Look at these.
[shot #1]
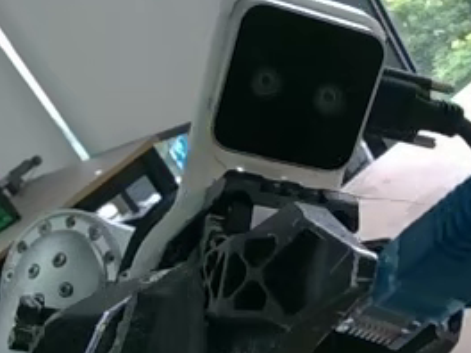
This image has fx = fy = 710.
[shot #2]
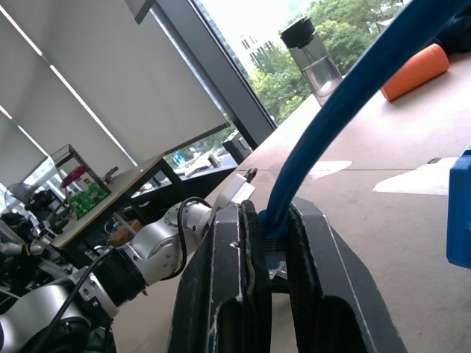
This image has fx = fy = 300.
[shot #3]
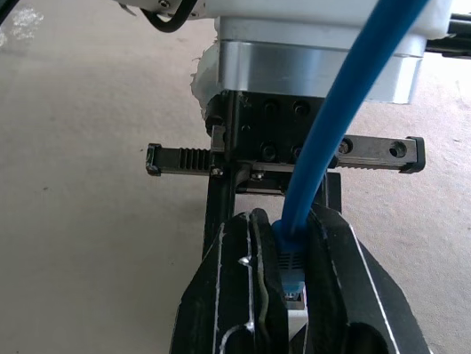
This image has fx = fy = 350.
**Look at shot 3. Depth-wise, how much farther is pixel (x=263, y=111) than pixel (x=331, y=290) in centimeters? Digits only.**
5.3

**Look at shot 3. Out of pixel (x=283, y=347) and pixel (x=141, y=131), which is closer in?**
pixel (x=283, y=347)

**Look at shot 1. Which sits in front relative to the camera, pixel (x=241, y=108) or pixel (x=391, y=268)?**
pixel (x=391, y=268)

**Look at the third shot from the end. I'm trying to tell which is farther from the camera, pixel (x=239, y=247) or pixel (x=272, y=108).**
pixel (x=272, y=108)

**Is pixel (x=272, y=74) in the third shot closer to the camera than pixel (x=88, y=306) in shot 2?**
Yes.

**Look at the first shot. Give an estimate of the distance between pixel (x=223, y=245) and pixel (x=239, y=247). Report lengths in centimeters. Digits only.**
0.9

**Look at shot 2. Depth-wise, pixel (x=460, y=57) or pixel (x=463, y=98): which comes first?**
pixel (x=463, y=98)

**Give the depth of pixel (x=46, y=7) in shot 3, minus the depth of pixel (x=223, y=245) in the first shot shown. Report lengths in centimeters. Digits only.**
12.9

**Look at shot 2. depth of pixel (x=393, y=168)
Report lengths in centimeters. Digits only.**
34.6

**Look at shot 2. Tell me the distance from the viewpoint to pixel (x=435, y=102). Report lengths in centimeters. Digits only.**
40.5

